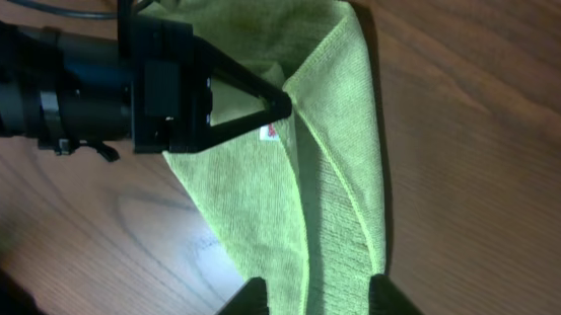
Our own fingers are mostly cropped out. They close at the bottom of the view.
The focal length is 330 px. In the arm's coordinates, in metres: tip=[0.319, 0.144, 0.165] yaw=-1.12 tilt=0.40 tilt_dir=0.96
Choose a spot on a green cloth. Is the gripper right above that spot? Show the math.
Green cloth: at (287, 192)
Going straight down, the gripper lands at: (355, 209)
Error right in the picture ≈ -0.057 m
Error up in the picture ≈ 0.011 m
Picture right, in the arm's axes = (cos(yaw), sin(yaw)) = (cos(-1.12), sin(-1.12)) = (0.436, -0.900)
Picture up, in the arm's axes = (-sin(yaw), cos(yaw)) = (0.900, 0.436)
Move = error right × picture right + error up × picture up = -0.057 × (0.436, -0.900) + 0.011 × (0.900, 0.436) = (-0.015, 0.056) m
Target = tip + move = (0.319, 0.144) + (-0.015, 0.056) = (0.304, 0.200) m
Length of the move = √((-0.015)² + 0.056²) = 0.058 m
Lined up (within 0.02 m)? 0.058 ≥ 0.02, so no
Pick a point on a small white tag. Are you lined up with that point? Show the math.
Small white tag: at (269, 135)
Going straight down, the gripper lands at: (355, 209)
Error right in the picture ≈ -0.071 m
Error up in the picture ≈ 0.058 m
Picture right, in the arm's axes = (cos(yaw), sin(yaw)) = (cos(-1.12), sin(-1.12)) = (0.436, -0.900)
Picture up, in the arm's axes = (-sin(yaw), cos(yaw)) = (0.900, 0.436)
Move = error right × picture right + error up × picture up = -0.071 × (0.436, -0.900) + 0.058 × (0.900, 0.436) = (0.021, 0.089) m
Target = tip + move = (0.319, 0.144) + (0.021, 0.089) = (0.340, 0.233) m
Length of the move = √(0.021² + 0.089²) = 0.091 m
Lined up (within 0.02 m)? 0.091 ≥ 0.02, so no
